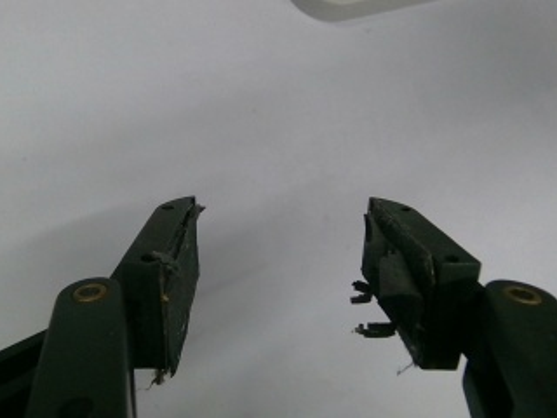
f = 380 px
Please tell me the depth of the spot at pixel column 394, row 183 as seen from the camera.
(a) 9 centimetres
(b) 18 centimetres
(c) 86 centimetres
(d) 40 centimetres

b

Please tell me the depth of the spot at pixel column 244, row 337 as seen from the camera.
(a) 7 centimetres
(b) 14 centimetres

b

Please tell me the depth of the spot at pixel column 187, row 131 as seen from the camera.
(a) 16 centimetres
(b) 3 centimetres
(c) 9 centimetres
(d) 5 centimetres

a

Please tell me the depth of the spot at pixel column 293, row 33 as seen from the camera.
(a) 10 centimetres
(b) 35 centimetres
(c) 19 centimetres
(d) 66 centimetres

c

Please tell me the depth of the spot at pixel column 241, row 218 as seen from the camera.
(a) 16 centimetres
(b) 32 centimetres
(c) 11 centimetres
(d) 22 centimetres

a

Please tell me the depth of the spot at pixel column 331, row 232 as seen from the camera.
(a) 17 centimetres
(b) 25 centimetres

a

